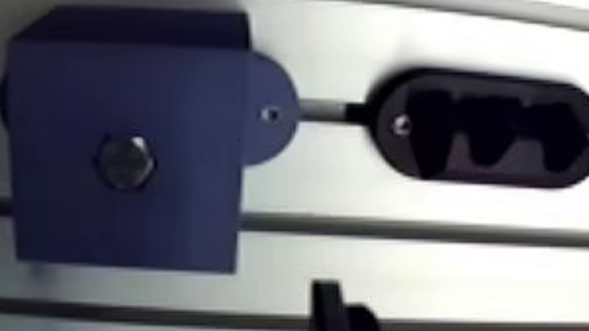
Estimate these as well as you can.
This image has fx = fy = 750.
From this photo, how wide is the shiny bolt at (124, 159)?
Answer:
1.8 centimeters
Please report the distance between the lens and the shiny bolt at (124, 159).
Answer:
22.9 centimeters
